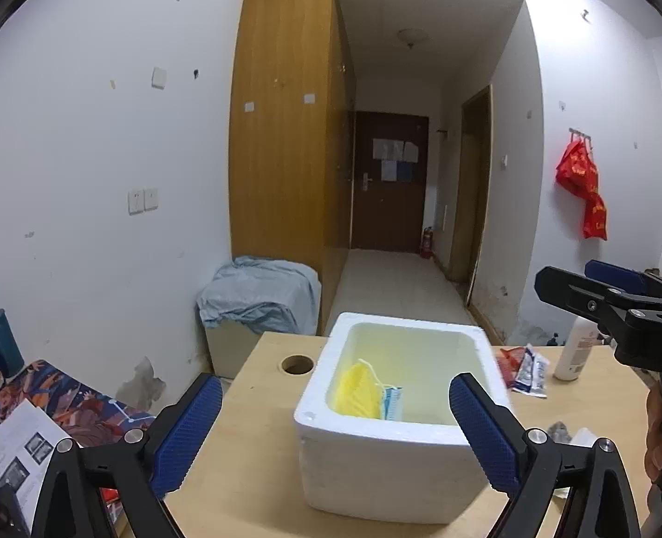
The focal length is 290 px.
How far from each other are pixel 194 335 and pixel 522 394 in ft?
4.66

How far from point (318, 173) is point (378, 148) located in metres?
2.62

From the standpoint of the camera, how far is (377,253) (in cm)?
402.4

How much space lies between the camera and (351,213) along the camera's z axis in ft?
12.54

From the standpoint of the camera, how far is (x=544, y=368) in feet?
1.38

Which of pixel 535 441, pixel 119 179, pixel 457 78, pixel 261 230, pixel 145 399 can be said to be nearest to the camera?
pixel 535 441

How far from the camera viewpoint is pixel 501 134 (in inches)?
68.64

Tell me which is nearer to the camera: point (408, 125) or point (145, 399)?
point (145, 399)

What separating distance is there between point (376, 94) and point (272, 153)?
2.87 meters

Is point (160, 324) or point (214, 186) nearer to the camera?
point (160, 324)

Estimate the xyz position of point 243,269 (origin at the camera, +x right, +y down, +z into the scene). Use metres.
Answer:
(-0.513, -0.003, 1.626)

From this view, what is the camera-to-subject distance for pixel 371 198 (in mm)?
3985

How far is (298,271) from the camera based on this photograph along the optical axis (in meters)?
1.61

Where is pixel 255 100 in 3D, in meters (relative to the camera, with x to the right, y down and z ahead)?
(-0.447, -1.009, 1.444)

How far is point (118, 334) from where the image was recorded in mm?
800

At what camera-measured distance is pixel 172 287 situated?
45.47 inches

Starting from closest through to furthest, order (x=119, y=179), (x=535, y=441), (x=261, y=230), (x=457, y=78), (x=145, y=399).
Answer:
(x=535, y=441) < (x=119, y=179) < (x=145, y=399) < (x=261, y=230) < (x=457, y=78)

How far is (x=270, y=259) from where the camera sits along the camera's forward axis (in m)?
1.74

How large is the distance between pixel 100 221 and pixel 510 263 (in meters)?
2.19

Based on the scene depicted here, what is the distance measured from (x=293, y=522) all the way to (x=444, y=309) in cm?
241.7

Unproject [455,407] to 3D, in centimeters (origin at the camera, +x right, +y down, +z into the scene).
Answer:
(5.0, 5.5, 9.7)

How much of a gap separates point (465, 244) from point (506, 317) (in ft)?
4.43

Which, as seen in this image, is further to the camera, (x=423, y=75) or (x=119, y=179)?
(x=423, y=75)
